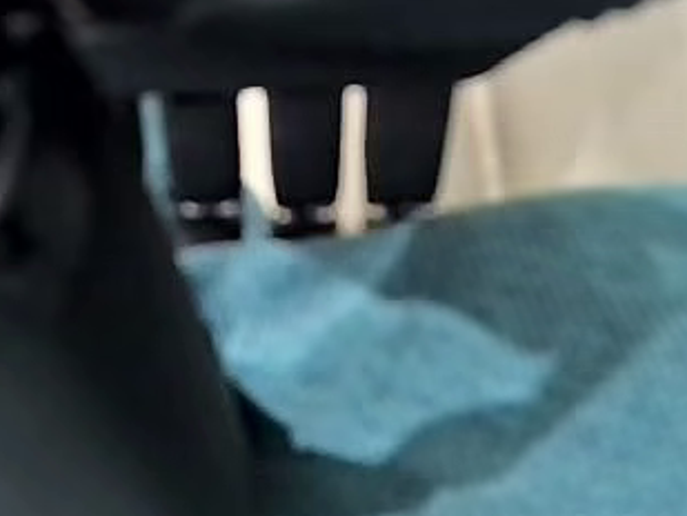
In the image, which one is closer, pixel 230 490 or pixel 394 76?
pixel 394 76

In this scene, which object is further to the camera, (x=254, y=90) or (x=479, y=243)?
(x=479, y=243)

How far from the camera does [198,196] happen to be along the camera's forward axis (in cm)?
18.0

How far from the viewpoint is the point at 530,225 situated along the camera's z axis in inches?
5.79

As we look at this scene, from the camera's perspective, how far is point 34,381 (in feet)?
0.27

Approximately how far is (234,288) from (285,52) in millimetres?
94

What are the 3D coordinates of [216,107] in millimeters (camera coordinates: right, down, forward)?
(-30, -35, 153)

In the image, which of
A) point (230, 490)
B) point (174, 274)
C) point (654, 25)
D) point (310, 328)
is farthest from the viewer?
point (654, 25)

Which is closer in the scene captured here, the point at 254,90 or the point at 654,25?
the point at 254,90

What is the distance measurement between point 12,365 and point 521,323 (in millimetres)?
101

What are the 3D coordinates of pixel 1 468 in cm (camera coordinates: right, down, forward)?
(-4.5, 2.7, 8.6)

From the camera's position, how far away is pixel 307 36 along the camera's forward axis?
68mm

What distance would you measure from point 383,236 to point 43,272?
0.09 meters

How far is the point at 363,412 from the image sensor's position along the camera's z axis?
139mm

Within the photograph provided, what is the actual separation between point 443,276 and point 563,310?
0.03 metres

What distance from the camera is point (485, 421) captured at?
14.1 centimetres

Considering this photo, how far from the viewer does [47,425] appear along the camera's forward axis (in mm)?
87

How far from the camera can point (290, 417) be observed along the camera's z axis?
13.9cm

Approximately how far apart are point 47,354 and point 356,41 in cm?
5.3

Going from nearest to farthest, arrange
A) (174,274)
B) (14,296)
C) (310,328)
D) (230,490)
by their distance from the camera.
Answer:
1. (14,296)
2. (174,274)
3. (230,490)
4. (310,328)

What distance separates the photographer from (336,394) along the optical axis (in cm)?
14.0

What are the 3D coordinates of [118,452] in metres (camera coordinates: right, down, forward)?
(-0.033, 0.028, 0.097)

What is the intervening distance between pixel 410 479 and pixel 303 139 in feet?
0.27
